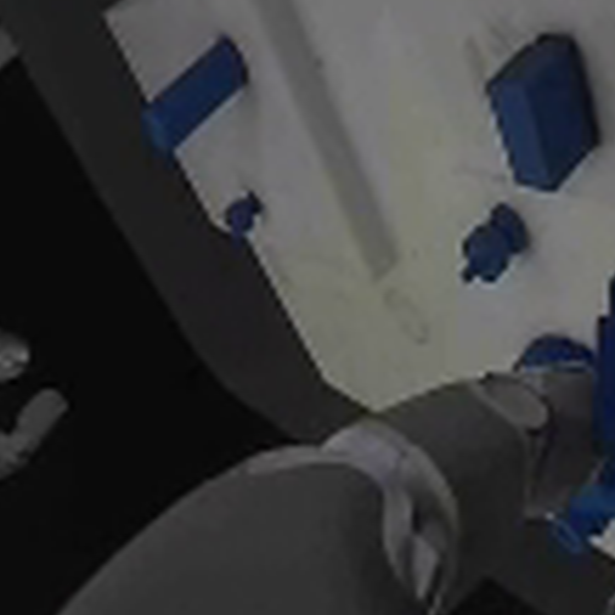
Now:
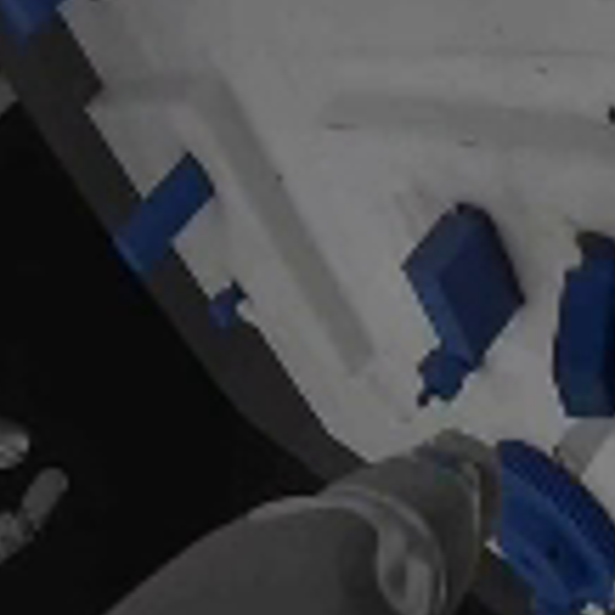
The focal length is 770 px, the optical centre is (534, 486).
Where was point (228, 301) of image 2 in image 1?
[242, 215]
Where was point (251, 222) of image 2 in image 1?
[286, 106]
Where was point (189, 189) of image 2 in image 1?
[215, 79]
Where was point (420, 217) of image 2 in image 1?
[492, 58]
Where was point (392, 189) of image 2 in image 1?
[464, 33]
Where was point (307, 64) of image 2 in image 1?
out of view
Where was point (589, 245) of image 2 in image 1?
out of view
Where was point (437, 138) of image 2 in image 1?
out of view
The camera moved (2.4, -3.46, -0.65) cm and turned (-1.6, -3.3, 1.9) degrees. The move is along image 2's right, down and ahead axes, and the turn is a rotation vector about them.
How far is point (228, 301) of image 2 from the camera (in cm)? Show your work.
Same point in image 1: (242, 215)
Lens distortion: too large to triangulate
Depth ≈ 32.3 cm
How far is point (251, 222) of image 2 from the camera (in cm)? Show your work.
Same point in image 1: (286, 106)
Lens distortion: too large to triangulate
Depth ≈ 25.5 cm
